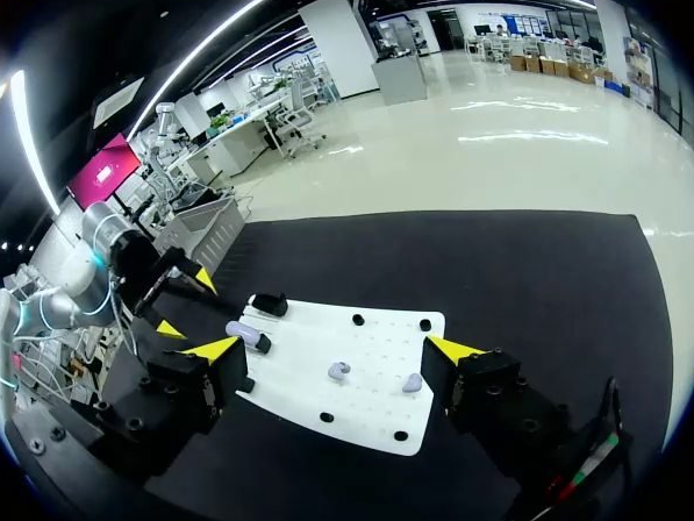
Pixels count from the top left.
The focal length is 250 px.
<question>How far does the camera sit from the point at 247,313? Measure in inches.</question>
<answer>14.4 inches</answer>
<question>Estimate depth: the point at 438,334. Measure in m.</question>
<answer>0.245 metres</answer>
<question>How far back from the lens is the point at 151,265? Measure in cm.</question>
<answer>28.6 centimetres</answer>
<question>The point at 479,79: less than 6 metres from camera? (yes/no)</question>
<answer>Yes</answer>
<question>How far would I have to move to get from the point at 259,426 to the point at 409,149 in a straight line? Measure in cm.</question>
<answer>237.1 centimetres</answer>
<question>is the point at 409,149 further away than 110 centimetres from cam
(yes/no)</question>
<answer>Yes</answer>
